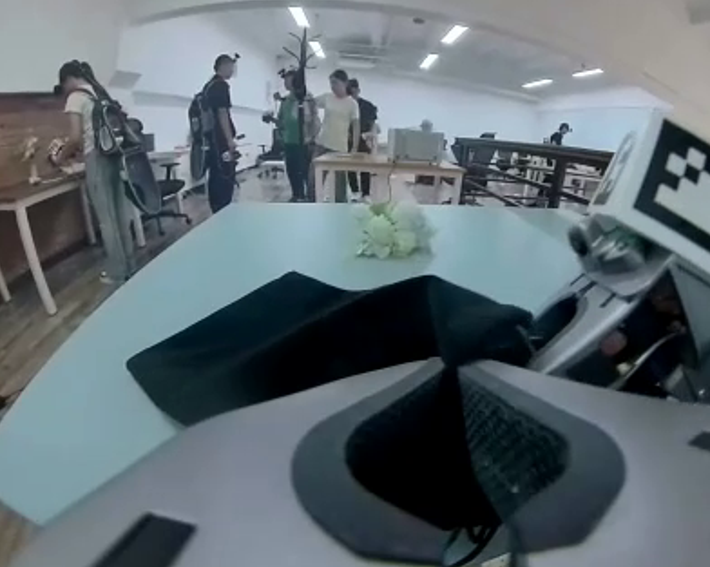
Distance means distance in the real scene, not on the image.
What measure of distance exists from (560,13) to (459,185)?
2224 millimetres

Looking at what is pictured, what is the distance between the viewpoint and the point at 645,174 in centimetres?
6.4

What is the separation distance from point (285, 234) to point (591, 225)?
552 millimetres

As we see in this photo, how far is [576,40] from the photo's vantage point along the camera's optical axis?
146.4 cm

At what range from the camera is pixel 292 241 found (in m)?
0.549

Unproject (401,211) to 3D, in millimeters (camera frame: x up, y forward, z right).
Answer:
(127, 468, 78)

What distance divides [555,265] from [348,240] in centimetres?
41.2

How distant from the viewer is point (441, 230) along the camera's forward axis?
0.595m

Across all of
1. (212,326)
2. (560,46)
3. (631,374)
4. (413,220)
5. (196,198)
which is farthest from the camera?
(196,198)

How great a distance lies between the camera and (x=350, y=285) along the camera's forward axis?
0.405 m

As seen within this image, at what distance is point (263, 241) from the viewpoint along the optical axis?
553 millimetres

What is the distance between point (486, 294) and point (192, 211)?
382.4 cm

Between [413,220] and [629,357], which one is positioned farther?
[413,220]

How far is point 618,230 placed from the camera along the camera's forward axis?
0.092 m

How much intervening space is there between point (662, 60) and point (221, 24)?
657.5 cm

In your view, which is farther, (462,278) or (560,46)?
(560,46)

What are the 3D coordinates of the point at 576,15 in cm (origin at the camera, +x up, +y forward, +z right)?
(271.0, 130.4, 204.5)

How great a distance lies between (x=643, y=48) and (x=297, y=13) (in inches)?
191.76

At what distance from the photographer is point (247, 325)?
322mm

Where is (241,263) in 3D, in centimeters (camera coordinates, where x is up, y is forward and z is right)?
(2.9, 47.2, -19.0)

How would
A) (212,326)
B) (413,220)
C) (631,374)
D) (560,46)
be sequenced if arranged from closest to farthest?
1. (631,374)
2. (212,326)
3. (413,220)
4. (560,46)

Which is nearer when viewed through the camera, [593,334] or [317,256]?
[593,334]

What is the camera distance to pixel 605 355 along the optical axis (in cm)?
9.3
